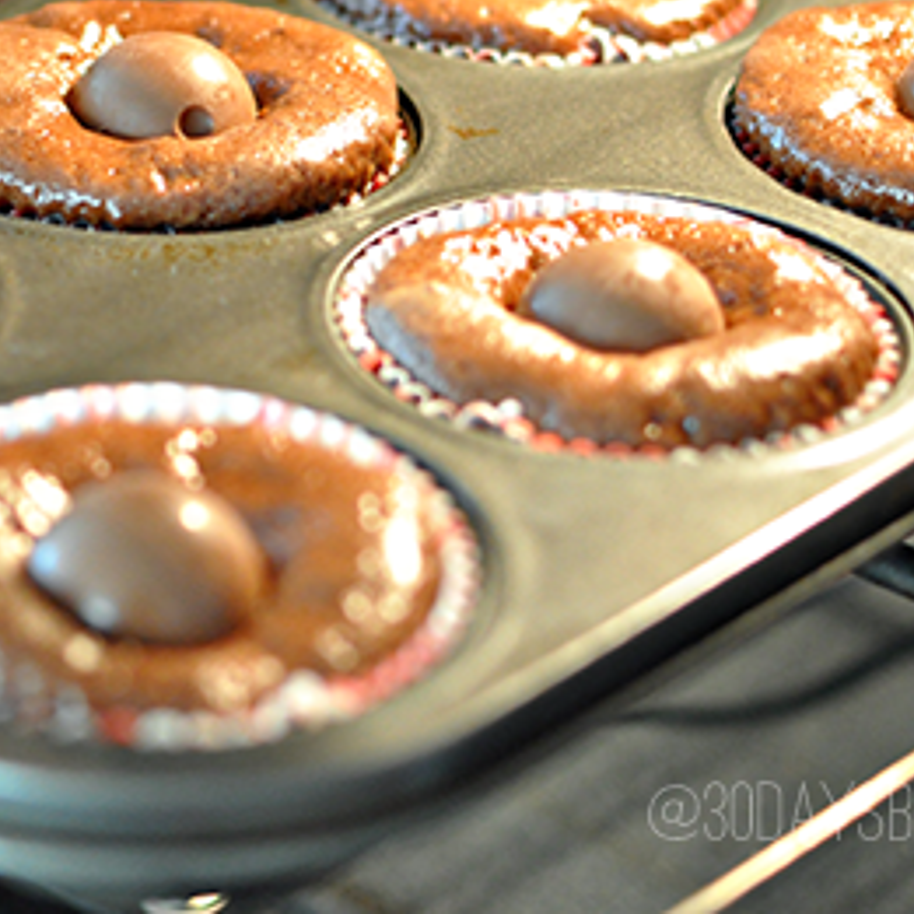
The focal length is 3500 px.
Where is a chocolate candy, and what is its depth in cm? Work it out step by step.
Pixel: (152, 562)
Opposite edges: (36, 544), (267, 576)
Apparent size = √((267 − 36)² + (576 − 544)²) = 233 px
Real size ≈ 2.5 cm
Depth = focal length × real size / apparent size = 3500 × 2.5 / 233 = 37.6 cm
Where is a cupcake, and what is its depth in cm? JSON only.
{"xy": [155, 565], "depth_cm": 37.1}
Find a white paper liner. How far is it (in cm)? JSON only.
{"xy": [64, 705], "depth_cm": 36.1}
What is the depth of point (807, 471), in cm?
40.1
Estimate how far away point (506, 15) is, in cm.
50.5
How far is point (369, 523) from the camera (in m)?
0.39
